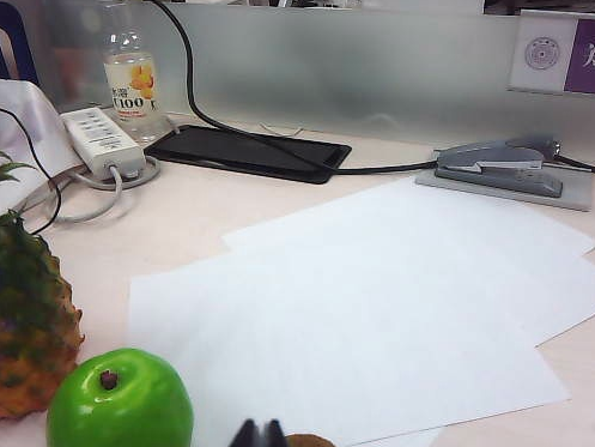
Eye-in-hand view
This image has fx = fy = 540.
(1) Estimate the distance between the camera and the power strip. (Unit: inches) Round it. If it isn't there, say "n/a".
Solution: 26 inches
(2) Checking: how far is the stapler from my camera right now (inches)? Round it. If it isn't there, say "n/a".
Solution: 23 inches
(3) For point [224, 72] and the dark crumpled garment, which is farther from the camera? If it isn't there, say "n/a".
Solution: n/a
